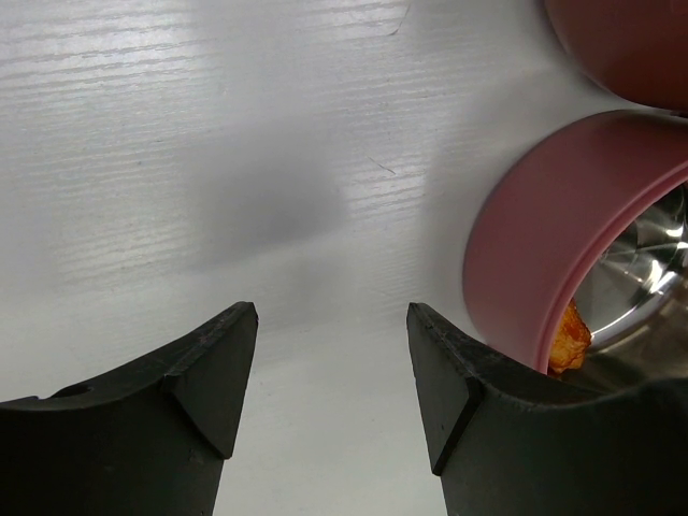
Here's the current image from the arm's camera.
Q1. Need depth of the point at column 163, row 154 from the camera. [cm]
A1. ~16.0 cm

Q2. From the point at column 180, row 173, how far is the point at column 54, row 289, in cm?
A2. ~7.4 cm

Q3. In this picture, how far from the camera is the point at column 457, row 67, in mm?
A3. ~169 mm

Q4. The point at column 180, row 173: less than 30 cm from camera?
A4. yes

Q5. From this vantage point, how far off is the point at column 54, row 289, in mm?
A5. ~174 mm

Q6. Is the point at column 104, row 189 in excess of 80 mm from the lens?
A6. yes

